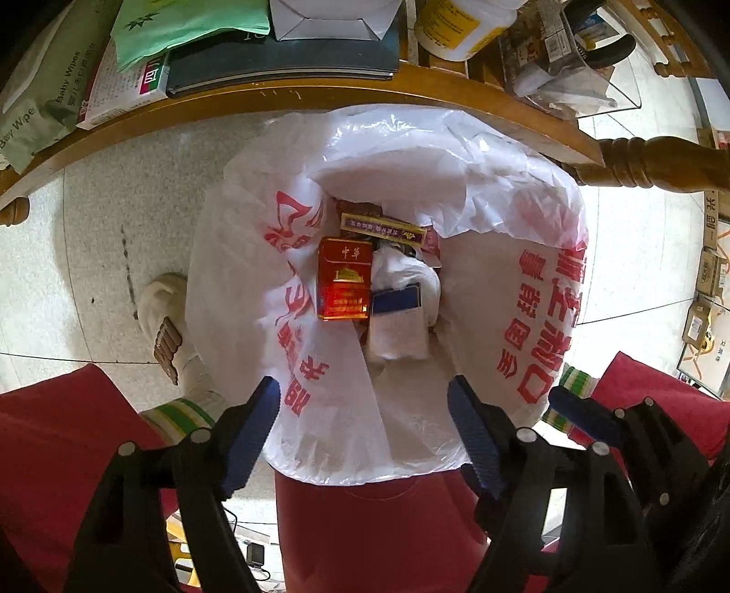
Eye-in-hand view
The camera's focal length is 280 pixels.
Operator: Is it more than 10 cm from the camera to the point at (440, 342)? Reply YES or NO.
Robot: YES.
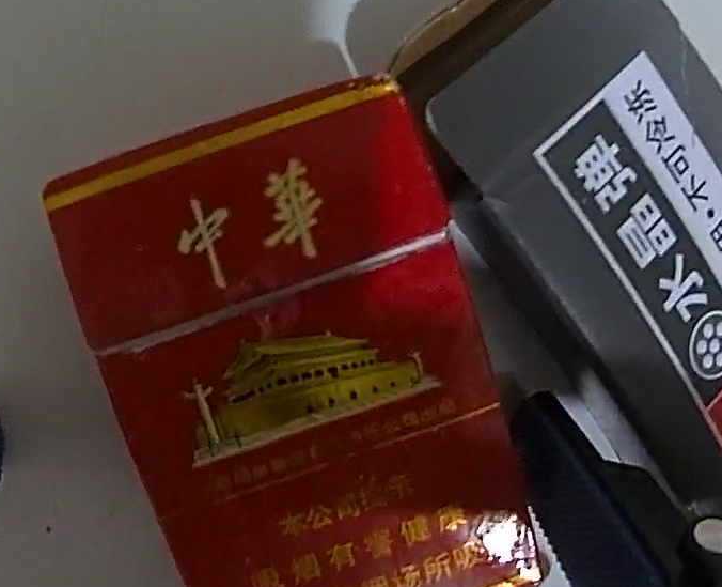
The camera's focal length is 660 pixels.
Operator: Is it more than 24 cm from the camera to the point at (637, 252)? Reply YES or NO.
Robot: NO.
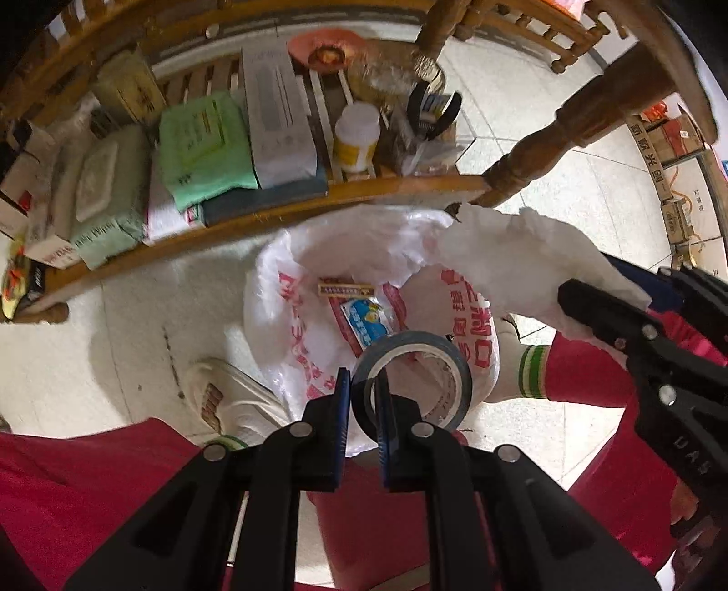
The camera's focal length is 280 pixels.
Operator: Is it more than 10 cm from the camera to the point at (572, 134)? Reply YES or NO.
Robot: YES.
